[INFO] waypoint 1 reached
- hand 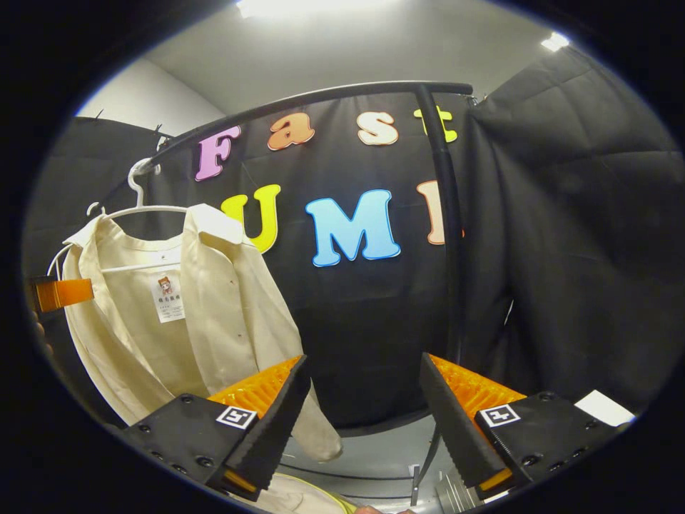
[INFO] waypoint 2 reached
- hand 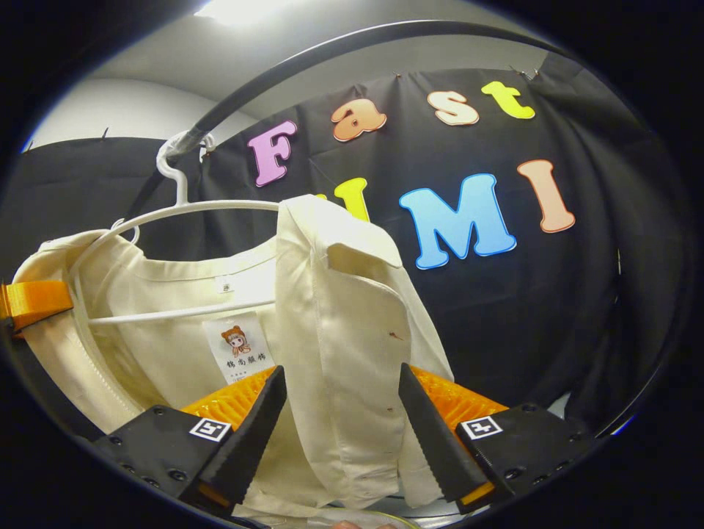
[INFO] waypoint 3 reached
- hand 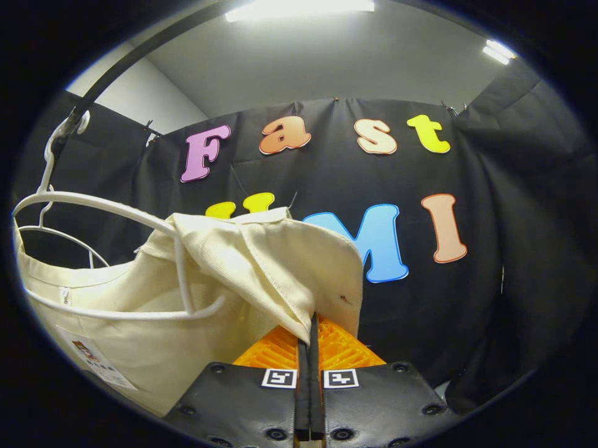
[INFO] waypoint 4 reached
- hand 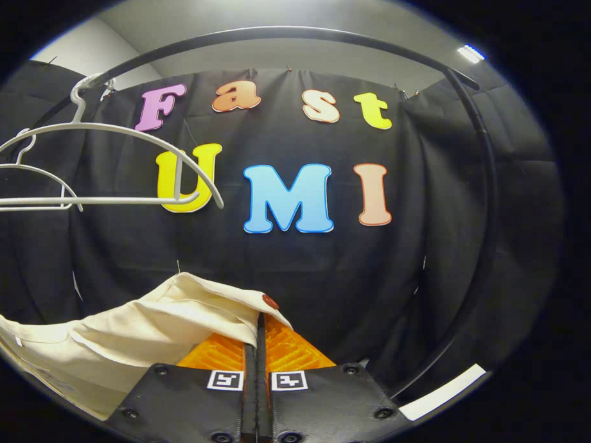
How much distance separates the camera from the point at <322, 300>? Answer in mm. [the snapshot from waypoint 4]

792 mm

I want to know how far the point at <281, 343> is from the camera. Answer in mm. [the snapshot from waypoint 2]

165 mm

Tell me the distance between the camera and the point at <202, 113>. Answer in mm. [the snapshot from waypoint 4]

696 mm

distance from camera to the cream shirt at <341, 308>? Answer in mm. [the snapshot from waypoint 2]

150 mm

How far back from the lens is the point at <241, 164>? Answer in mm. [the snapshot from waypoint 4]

724 mm

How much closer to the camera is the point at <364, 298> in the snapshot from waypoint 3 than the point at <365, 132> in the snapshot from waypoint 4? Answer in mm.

261 mm

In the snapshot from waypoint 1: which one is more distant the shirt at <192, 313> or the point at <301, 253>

the point at <301, 253>

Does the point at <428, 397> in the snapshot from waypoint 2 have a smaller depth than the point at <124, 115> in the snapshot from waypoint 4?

yes

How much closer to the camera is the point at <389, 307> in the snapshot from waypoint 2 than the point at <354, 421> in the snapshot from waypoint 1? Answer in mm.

776 mm

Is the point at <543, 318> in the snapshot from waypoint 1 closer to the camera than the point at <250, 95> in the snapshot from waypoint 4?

yes

